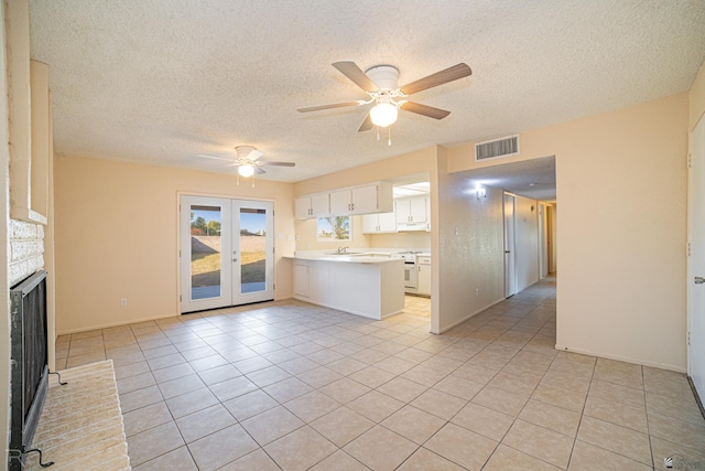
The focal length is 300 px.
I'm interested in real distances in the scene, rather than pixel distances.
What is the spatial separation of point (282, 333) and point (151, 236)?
2.85 metres

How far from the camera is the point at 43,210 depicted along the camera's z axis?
200cm

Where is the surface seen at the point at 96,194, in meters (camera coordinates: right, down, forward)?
(-3.87, -0.62, 4.59)

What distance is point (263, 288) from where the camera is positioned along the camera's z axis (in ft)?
20.7

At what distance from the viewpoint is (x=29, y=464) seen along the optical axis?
64.4 inches

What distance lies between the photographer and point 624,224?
10.0 feet

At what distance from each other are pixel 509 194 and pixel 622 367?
431 centimetres

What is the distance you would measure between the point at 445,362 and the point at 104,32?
379 cm

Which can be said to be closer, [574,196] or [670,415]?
[670,415]

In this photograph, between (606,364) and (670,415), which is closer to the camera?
(670,415)

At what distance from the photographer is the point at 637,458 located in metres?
1.78

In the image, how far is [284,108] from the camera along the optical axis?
291 cm

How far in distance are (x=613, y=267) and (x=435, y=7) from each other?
10.2 ft

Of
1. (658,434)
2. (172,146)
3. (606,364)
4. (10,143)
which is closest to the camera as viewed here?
(10,143)

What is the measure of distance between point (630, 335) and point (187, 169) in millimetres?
6530

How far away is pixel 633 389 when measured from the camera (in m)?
2.54

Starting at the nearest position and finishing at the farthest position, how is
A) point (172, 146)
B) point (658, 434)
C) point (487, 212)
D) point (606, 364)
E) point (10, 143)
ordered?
point (10, 143) < point (658, 434) < point (606, 364) < point (172, 146) < point (487, 212)

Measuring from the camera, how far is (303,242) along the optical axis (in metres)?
7.00

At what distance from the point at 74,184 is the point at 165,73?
3465 millimetres

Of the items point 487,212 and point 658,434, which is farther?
point 487,212

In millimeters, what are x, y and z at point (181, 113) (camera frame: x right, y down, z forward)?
(-1683, -1202, 2986)

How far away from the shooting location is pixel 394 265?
17.0ft

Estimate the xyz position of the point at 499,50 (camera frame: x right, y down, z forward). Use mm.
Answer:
(975, -1227, 2016)
